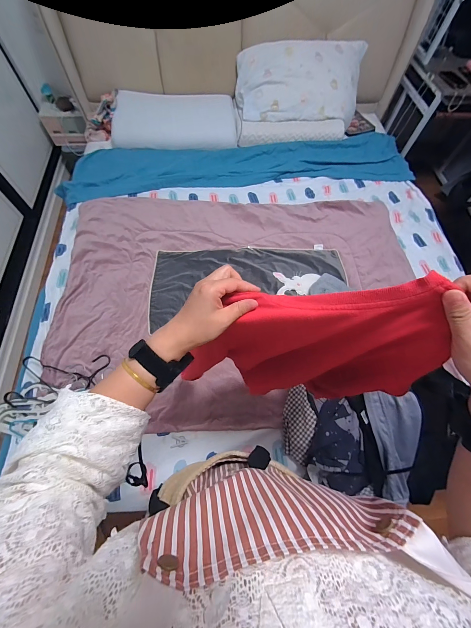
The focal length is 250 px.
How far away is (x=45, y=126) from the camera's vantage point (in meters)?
1.564

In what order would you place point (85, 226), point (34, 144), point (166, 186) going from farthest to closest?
point (34, 144), point (166, 186), point (85, 226)

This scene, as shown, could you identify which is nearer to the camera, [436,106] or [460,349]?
[460,349]

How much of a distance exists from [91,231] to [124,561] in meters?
1.134

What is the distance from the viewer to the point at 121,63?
4.194ft

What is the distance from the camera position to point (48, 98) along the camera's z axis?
1470 mm

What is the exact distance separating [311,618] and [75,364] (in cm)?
87.9

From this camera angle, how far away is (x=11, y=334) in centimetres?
131.3

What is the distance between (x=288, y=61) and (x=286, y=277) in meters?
1.069

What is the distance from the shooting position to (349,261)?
1.067 m

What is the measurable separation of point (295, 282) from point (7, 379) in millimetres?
1474

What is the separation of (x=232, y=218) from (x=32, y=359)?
921mm

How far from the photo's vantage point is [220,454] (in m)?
0.466

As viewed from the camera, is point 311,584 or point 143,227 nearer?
point 311,584

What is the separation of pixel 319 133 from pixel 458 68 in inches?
31.63

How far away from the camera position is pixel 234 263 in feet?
3.378

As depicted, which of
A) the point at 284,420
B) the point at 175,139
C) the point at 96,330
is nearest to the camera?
the point at 284,420

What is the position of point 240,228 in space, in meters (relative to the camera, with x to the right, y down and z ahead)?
(0.021, -0.374, 1.104)

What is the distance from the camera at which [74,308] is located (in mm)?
918

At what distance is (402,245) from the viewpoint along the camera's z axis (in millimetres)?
1129

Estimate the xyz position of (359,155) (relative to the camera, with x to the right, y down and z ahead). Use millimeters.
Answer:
(647, -829, 1322)

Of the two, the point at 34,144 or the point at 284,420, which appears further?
the point at 34,144

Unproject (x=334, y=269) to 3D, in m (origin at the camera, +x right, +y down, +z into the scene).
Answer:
(0.402, -0.180, 1.032)
